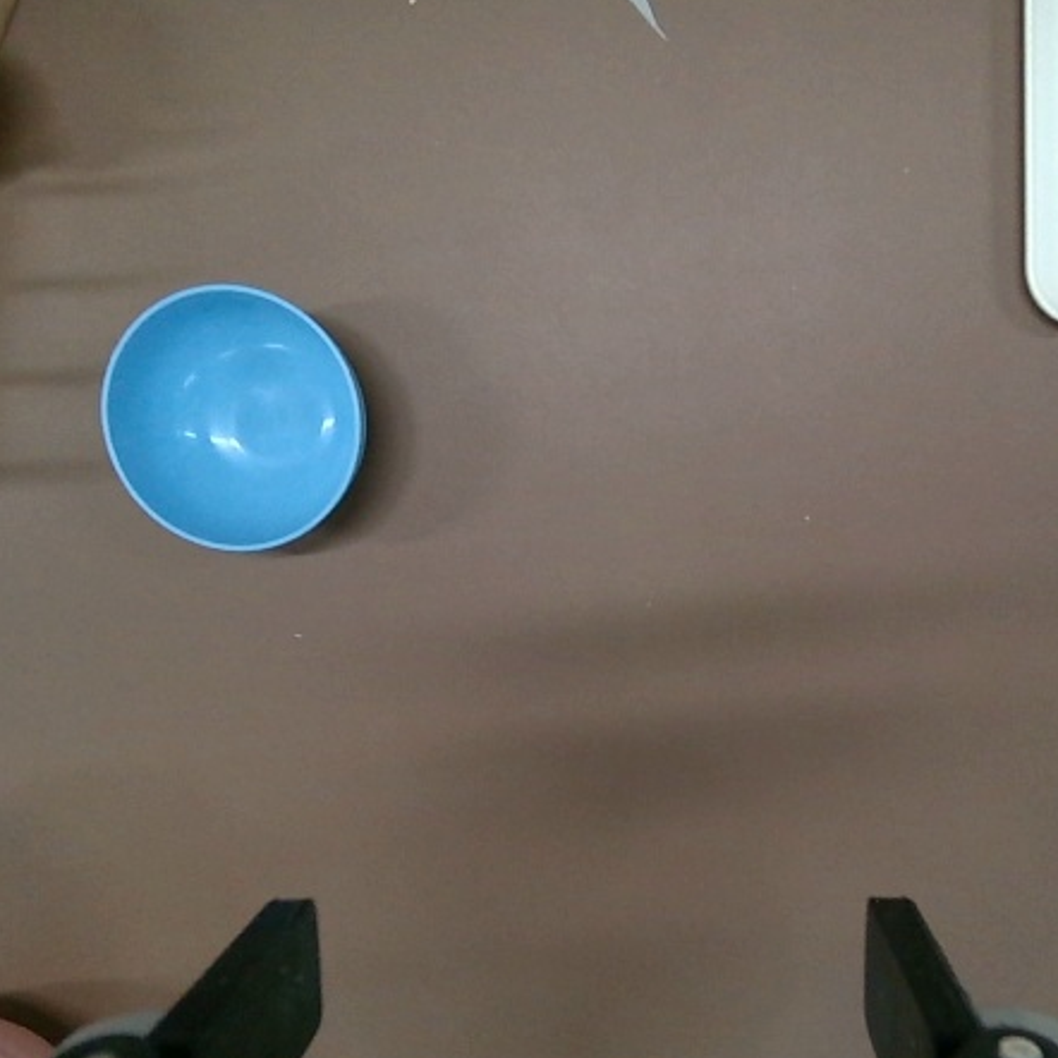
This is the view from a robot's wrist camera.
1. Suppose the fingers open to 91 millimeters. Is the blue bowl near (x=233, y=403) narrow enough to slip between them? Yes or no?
no
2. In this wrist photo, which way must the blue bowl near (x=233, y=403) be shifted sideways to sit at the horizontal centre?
right
